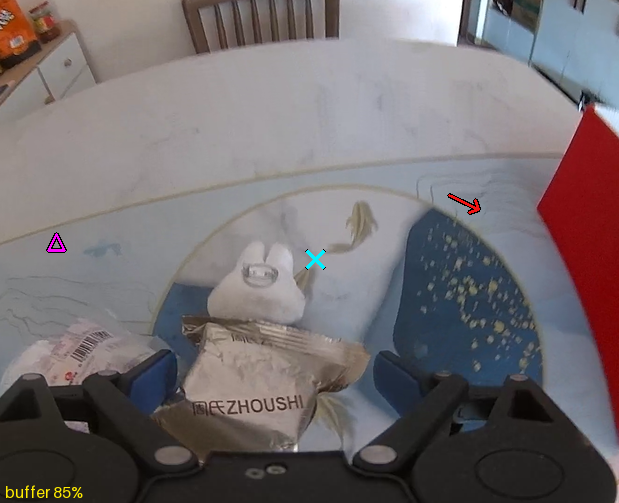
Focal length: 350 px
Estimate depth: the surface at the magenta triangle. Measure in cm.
23.8 centimetres
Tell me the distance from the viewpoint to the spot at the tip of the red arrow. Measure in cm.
24.0 centimetres
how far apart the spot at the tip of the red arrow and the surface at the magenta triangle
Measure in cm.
34.4 centimetres
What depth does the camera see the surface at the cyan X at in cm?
21.7 centimetres
